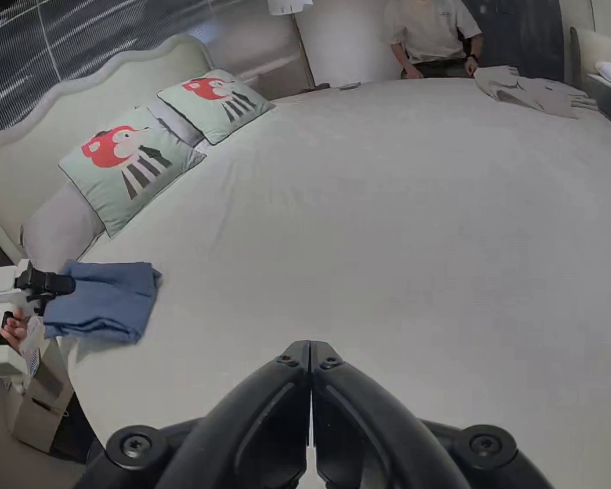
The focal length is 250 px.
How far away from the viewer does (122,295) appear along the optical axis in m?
0.332

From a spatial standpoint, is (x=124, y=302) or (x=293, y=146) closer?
(x=124, y=302)

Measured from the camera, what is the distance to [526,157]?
30.7cm

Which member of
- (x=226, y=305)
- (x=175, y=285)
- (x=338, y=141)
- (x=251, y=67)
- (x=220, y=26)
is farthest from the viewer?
(x=251, y=67)

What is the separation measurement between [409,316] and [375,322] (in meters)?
0.033

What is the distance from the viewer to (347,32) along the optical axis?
74.29 inches

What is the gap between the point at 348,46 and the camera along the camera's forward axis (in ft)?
6.546

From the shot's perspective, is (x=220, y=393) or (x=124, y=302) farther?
(x=124, y=302)

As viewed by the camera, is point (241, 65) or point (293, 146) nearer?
point (293, 146)

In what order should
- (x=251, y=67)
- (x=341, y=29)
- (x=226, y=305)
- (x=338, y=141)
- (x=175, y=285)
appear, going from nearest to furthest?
(x=226, y=305) < (x=175, y=285) < (x=338, y=141) < (x=251, y=67) < (x=341, y=29)

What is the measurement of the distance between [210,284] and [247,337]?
11.3cm

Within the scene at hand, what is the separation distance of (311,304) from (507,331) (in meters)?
0.196

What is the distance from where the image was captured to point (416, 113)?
21.88 inches

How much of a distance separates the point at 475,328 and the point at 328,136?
1.751 ft

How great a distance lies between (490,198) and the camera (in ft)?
0.900

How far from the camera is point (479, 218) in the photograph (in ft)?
0.854

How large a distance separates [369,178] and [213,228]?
286 millimetres

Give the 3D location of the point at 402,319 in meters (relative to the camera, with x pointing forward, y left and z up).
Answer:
(0.212, -0.089, -0.070)

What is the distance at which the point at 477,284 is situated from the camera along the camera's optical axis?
206 mm

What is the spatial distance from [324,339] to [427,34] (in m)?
1.698

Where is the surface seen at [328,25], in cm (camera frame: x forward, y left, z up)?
(189.6, -21.0, 222.8)

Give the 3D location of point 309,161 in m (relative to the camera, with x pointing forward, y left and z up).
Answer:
(0.502, -0.008, 0.172)

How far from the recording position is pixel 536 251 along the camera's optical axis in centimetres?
19.9
